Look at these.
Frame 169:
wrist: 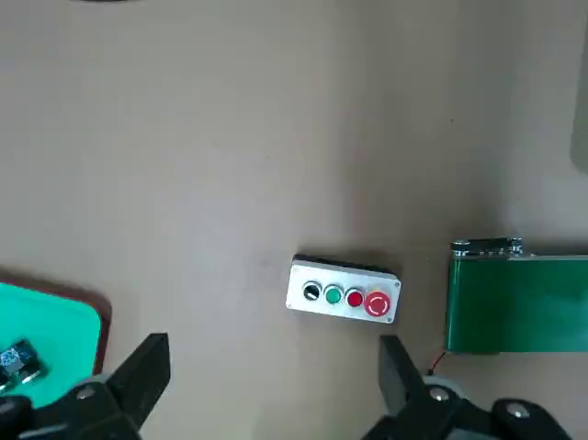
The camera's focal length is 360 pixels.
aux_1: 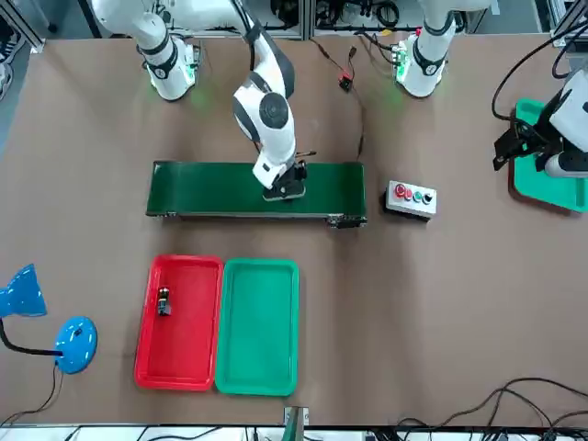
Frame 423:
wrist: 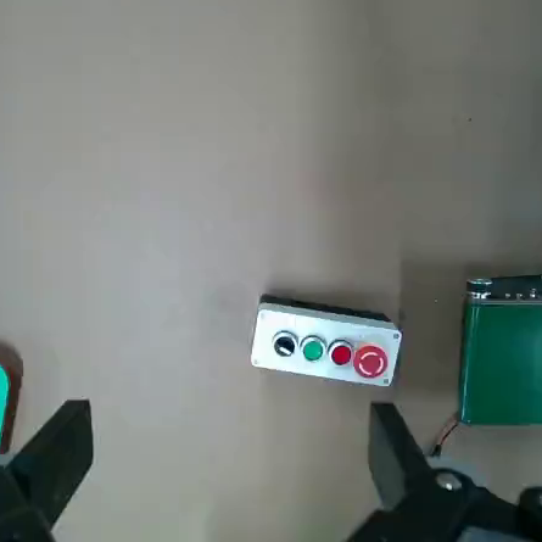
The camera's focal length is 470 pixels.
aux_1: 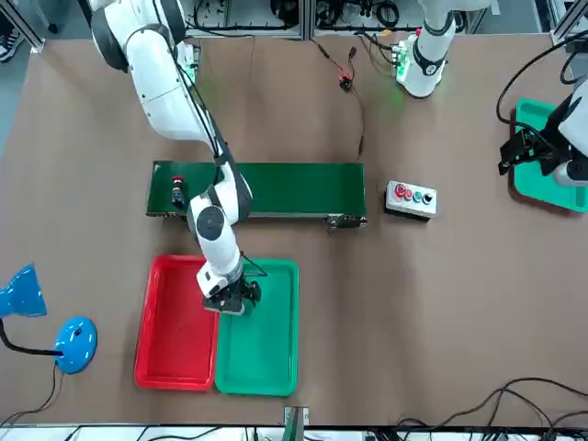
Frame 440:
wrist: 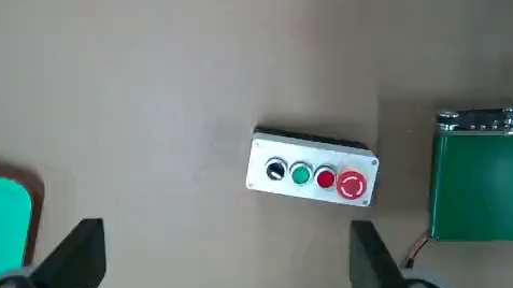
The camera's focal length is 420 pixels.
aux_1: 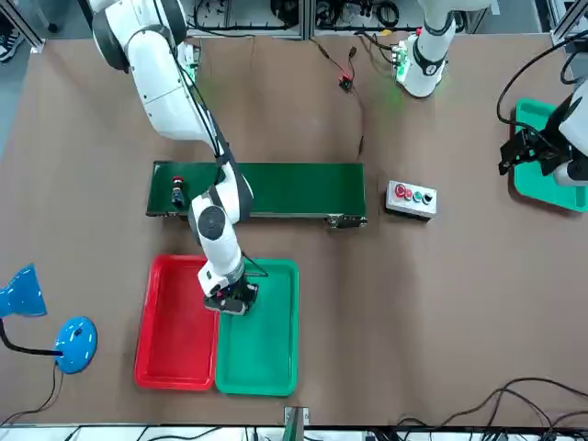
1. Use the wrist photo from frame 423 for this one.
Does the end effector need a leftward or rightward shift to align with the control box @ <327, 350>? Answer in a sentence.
Relative to my fingers, the control box @ <327, 350> is on my right.
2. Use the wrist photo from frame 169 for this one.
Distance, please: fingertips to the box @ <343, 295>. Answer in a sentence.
The gap between the jaw tips and the box @ <343, 295> is about 0.40 m.
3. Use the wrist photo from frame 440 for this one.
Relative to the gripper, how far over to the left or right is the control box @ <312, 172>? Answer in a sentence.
Measured left/right from the fingertips, the control box @ <312, 172> sits 0.08 m right.
